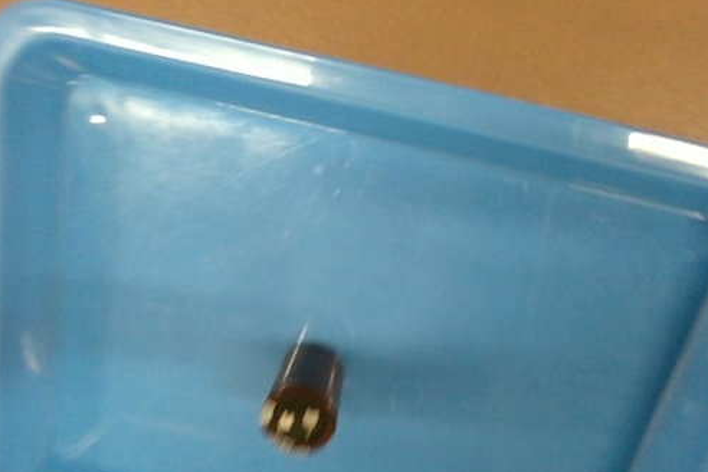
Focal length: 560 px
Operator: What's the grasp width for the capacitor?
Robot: 28 millimeters.
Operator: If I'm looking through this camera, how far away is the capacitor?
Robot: 216 millimeters.
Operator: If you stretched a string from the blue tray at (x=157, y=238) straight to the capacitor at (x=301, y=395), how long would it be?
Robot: 98 millimeters.
